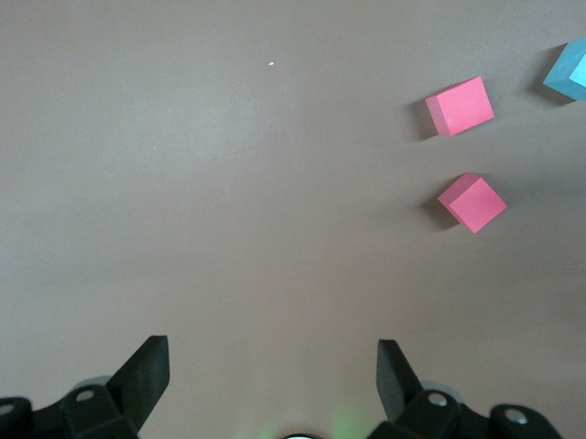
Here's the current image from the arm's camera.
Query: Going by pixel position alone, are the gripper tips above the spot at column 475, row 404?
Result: Yes.
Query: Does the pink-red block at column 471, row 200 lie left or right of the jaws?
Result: Right.
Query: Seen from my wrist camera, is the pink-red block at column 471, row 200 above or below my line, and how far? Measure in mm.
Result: 64 mm up.
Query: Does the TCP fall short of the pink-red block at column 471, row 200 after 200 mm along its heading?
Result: Yes.
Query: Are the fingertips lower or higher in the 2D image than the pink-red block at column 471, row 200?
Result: Lower.
